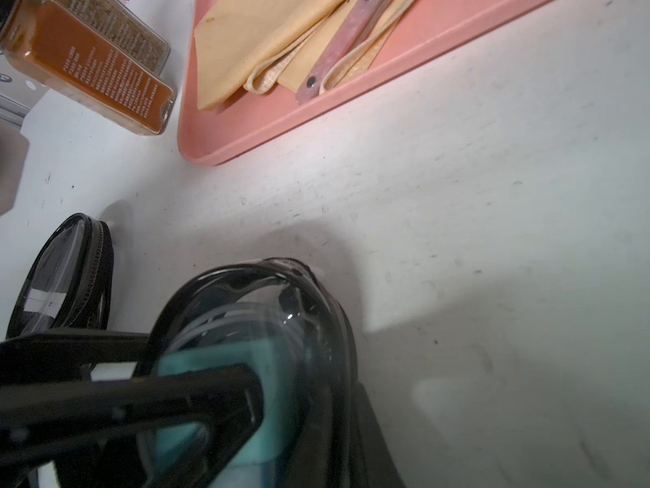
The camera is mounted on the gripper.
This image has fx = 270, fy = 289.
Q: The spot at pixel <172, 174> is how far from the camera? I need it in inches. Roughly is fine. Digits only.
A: 9
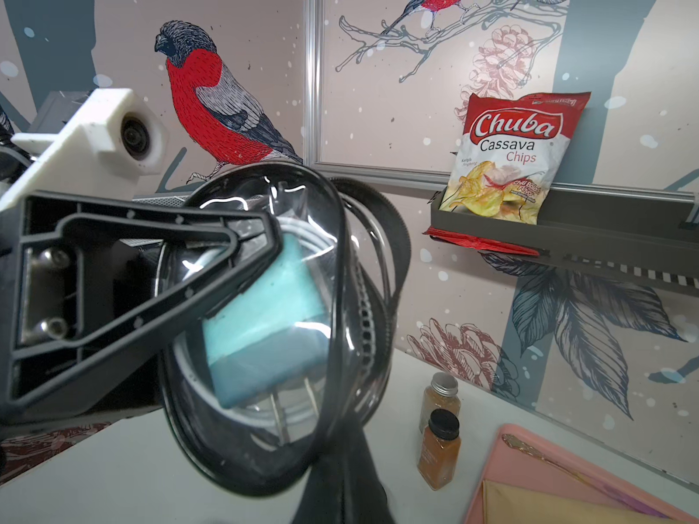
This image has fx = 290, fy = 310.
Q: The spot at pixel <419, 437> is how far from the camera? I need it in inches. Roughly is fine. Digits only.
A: 21
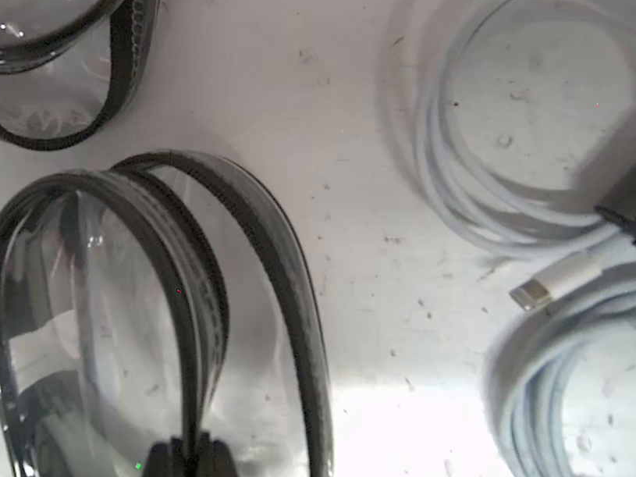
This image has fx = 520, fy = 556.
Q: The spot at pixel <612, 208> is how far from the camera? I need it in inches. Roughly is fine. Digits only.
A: 6
